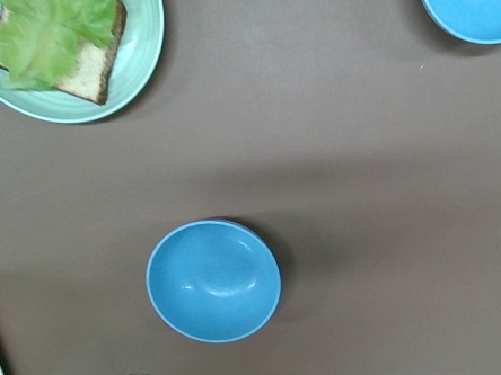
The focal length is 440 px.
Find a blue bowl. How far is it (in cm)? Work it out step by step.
Pixel: (211, 276)
Endpoints: (213, 220), (213, 341)
Size in the image = 341 - 220 = 121 px
Real size ≈ 12.9 cm
Depth = focal length · real size / size in the image = 440 · 12.9 / 121 = 46.9 cm
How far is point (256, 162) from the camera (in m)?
0.462
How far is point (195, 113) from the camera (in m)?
0.446
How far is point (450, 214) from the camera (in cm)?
48.3
